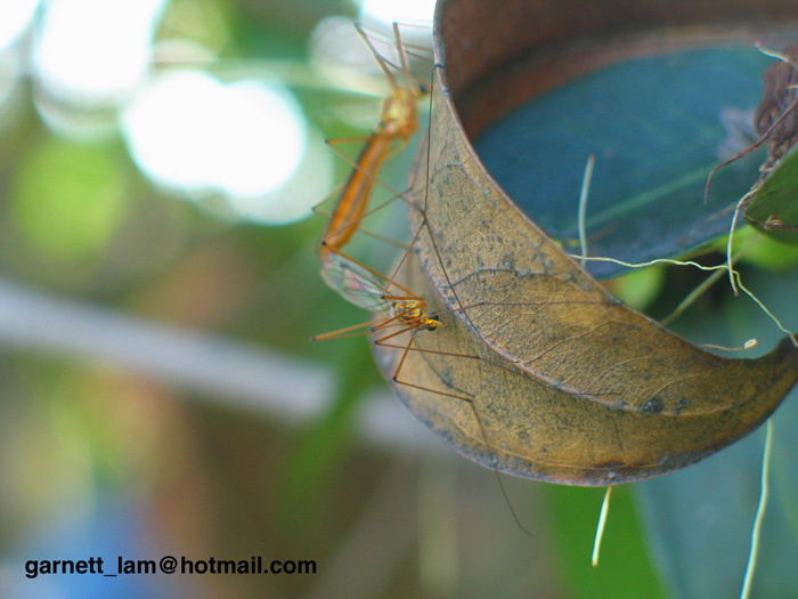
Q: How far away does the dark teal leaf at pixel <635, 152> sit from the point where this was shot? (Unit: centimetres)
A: Around 7.1 centimetres
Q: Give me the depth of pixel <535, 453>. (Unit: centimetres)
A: Around 5.6 centimetres
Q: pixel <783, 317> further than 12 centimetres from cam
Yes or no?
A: No
